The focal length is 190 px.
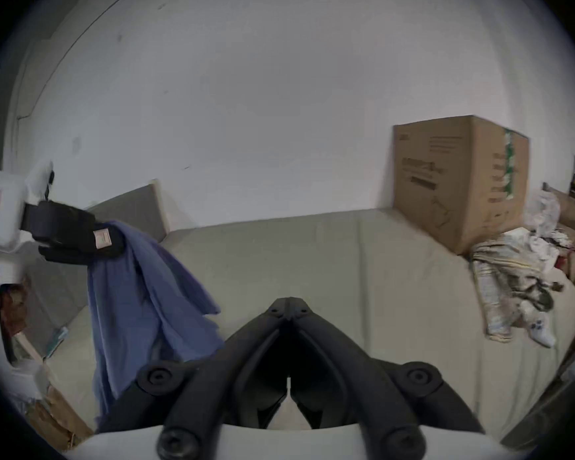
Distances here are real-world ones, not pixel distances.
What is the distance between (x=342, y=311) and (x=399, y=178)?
86.2 centimetres

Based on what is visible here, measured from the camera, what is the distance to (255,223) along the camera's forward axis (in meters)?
1.062

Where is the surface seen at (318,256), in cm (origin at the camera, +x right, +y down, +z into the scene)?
(11.1, 9.5, 66.3)

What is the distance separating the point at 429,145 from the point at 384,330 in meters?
0.743

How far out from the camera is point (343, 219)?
95.1 cm

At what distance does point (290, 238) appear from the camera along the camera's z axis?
0.834 m

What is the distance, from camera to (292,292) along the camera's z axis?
51.3cm

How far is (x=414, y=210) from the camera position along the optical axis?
2.644ft

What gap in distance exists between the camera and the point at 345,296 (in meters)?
0.463

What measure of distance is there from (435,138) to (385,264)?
557 mm

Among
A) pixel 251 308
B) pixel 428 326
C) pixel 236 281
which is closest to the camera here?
pixel 428 326

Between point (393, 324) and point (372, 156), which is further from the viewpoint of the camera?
point (372, 156)

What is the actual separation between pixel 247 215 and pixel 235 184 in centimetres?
19.7

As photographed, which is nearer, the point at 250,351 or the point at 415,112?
the point at 250,351

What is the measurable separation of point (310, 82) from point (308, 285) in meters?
0.987

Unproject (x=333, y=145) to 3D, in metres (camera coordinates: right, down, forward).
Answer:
(0.249, -0.458, 0.935)

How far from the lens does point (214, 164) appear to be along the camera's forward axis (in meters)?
0.998

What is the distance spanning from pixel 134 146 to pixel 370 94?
1.554 meters

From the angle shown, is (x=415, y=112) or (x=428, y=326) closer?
(x=428, y=326)

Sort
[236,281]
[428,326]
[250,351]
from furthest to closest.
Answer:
1. [236,281]
2. [428,326]
3. [250,351]

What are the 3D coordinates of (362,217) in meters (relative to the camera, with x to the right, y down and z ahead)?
(0.396, -0.061, 0.934)

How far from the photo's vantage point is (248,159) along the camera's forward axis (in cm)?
98.2

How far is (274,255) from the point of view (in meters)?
0.707
